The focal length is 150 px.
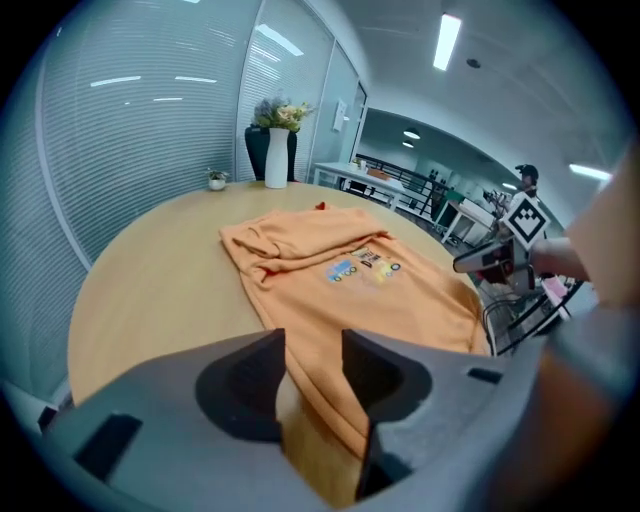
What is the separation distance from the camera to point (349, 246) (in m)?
0.302

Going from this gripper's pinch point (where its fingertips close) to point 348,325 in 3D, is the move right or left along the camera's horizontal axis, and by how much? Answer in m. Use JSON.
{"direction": "right", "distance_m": 0.030}

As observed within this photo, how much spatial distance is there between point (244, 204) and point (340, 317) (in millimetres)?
416

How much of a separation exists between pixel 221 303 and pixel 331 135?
2593 mm

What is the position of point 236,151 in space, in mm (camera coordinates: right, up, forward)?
(-573, 741, 870)

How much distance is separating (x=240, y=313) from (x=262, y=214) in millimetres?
284

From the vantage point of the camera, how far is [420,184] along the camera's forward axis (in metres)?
3.296

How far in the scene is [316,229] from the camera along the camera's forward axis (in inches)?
12.12

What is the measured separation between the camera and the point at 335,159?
244.3 centimetres

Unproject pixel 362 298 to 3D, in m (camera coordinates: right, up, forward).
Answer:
(0.066, -0.063, 0.212)

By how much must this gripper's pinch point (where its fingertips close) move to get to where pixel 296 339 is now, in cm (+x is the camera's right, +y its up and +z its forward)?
(-3.0, -3.6, 3.7)

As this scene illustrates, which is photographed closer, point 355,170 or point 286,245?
point 286,245

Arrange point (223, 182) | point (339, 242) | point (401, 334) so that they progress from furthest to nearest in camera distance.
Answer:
point (223, 182)
point (339, 242)
point (401, 334)

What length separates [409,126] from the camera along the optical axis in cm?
276.3

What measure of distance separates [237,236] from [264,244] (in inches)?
2.18

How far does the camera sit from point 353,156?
3.191m

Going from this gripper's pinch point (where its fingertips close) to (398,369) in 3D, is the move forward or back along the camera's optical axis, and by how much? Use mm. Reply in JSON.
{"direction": "back", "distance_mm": 58}

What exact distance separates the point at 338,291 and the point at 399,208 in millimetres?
4063

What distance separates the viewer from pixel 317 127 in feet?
5.032

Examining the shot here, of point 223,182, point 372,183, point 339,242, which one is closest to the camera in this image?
point 339,242

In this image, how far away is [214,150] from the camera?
737 millimetres

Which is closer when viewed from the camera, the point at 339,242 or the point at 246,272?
the point at 246,272

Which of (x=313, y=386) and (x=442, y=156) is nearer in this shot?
(x=313, y=386)

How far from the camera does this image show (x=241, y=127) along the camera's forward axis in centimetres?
79.0

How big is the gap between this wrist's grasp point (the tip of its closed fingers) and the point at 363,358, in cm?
3.7

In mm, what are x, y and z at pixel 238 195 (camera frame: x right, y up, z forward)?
(-274, 210, 471)

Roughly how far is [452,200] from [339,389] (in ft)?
13.975
